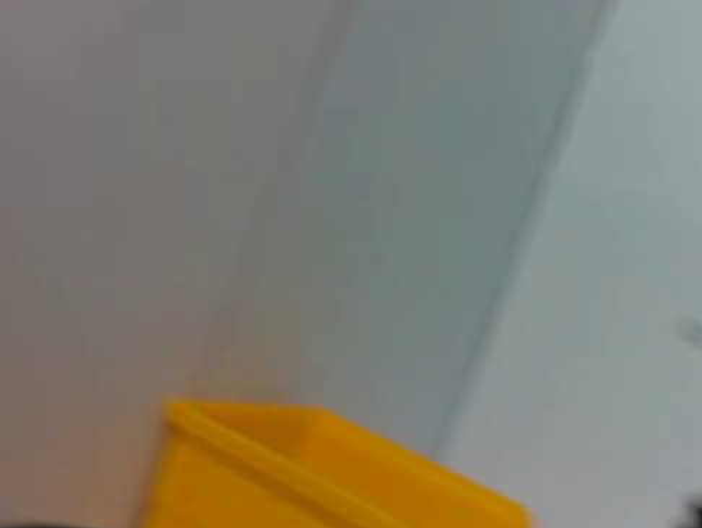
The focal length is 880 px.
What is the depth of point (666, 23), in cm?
87.4
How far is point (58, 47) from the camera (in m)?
0.391
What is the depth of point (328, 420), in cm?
61.4
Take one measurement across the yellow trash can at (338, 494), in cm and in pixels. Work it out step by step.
Physical span ≈ 20.2 cm
Endpoints: (153, 494), (494, 494)
Span in the image = 494 − 153 = 341 px
